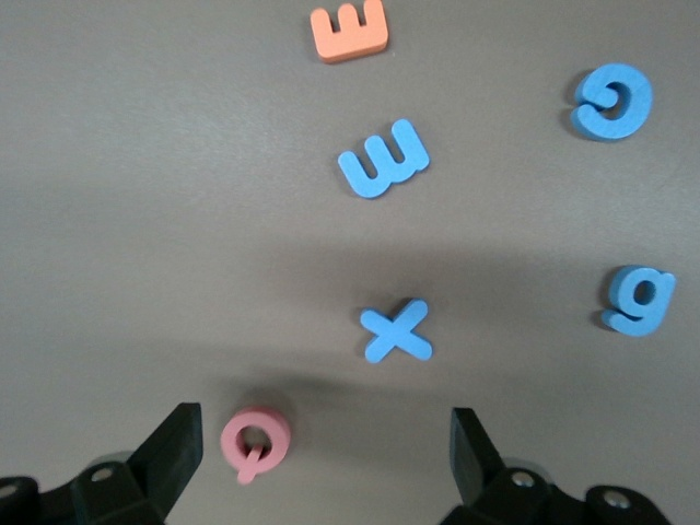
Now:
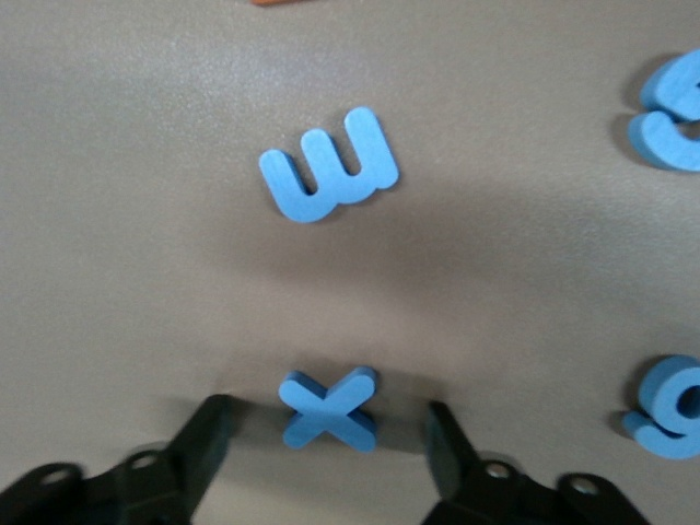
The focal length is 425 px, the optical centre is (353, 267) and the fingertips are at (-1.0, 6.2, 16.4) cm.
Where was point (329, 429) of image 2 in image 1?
[398, 344]
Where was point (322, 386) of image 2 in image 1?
[389, 315]
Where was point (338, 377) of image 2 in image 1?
[401, 307]
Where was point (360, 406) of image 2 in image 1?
[418, 325]
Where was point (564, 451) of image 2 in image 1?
[565, 346]
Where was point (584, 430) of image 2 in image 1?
[576, 328]
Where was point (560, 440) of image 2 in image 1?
[561, 338]
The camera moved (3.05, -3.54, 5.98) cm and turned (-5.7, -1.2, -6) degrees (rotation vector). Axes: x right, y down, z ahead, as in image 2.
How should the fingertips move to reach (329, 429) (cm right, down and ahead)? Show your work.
In image 1: (398, 344)
Lens distortion: small
Without the rotation = (398, 344) rotated by (5.7, 1.2, 6) degrees = (400, 306)
Disparity in y = 306 − 429 = -123 px
Pixels from centre = 306 − 267 = 39 px
Depth = (focal length × move down − pixels from centre × move ahead) / disparity = (425 × (-3.54) − 39 × 5.98) / (-123) = (-1504.5 − 233.22) / (-123) = -1737.72 / (-123) = 14.1 cm
Right of the camera = (x − centre x) × depth / focal length = (329 − 353) × 14.1 / 425 = -0.8 cm
Down from the camera = (y − centre y) × depth / focal length = (429 − 267) × 14.1 / 425 = 5.4 cm
Offset = (right, down, depth) − fingertips = (-0.8, 5.4, 14.1) − (-1.0, 6.2, 16.4) = (0.2, -0.8, -2.3) cm
Between the fingers? maybe
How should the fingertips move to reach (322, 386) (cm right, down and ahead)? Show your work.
In image 1: (389, 315)
Lens distortion: small
Without the rotation = (389, 315) rotated by (5.7, 1.2, 6) degrees = (395, 277)
Disparity in y = 277 − 386 = -109 px
Pixels from centre = 277 − 267 = 10 px
Depth = (focal length × move down − pixels from centre × move ahead) / disparity = (425 × (-3.54) − 10 × 5.98) / (-109) = (-1504.5 − 59.8) / (-109) = -1564.3 / (-109) = 14.4 cm
Right of the camera = (x − centre x) × depth / focal length = (322 − 353) × 14.4 / 425 = -1.1 cm
Down from the camera = (y − centre y) × depth / focal length = (386 − 267) × 14.4 / 425 = 4.0 cm
Offset = (right, down, depth) − fingertips = (-1.1, 4.0, 14.4) − (-1.0, 6.2, 16.4) = (-0.1, -2.2, -2.0) cm
Between the fingers? no
